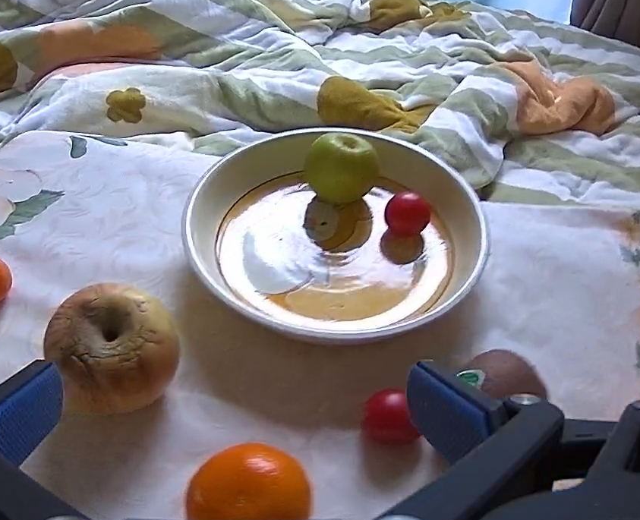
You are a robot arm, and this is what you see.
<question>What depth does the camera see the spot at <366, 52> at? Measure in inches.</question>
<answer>~40.0 inches</answer>
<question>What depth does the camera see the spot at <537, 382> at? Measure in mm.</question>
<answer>~271 millimetres</answer>
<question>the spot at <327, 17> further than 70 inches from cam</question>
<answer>No</answer>
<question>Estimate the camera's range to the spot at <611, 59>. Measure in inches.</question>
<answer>~40.4 inches</answer>
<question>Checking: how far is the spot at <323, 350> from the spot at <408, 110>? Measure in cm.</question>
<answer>~61.8 centimetres</answer>
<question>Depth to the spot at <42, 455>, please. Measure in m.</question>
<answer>~0.264 metres</answer>
